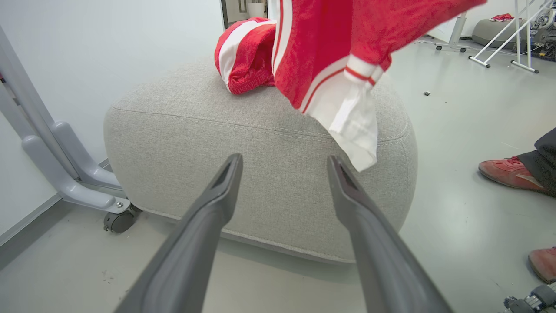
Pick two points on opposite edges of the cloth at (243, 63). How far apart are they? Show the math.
Physical span ≈ 9.9 cm
Endpoints: (243, 92), (245, 20)
Apparent span = √((245 - 243)² + (92 - 20)²) = 72 px
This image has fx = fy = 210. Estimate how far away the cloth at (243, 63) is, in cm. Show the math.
Distance = focal length · physical span / apparent span = 210 · 9.9 / 72 = 28.9 cm
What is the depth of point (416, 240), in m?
0.491
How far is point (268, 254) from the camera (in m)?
0.471
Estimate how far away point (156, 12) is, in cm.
72.6
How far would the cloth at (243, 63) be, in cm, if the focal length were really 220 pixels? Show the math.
Distance = focal length · physical span / apparent span = 220 · 9.9 / 72 = 30.2 cm
